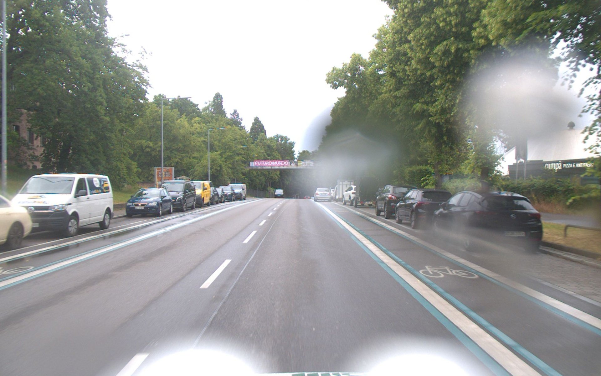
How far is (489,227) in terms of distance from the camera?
39.7ft

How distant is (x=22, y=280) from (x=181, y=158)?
72668 mm

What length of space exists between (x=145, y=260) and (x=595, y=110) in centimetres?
1095

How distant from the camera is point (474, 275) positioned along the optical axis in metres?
8.77

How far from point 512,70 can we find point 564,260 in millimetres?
10284

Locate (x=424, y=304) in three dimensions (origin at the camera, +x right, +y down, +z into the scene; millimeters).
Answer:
(1577, 1512, 6712)

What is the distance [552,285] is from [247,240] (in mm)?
8015

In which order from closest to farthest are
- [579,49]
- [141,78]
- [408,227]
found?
1. [579,49]
2. [408,227]
3. [141,78]

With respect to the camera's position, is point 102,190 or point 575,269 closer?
point 575,269

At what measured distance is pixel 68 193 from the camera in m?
16.1

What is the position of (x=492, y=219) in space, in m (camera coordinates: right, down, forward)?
(4.48, 0.80, 12.10)

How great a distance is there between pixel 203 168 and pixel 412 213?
58.7 metres

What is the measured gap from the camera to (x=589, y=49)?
1157 centimetres

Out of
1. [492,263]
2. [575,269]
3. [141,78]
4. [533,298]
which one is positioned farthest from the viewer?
[141,78]

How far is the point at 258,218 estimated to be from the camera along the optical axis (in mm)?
22850

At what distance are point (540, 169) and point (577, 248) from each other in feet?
55.5

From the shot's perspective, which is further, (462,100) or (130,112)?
(130,112)

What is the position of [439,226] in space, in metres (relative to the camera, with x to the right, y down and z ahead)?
(4.04, 1.18, 15.26)

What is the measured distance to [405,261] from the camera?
1033 cm

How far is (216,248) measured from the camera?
39.9 feet

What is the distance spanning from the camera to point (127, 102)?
42.1m

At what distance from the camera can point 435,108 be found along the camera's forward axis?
24835 mm

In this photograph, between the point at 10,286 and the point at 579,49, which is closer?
the point at 10,286
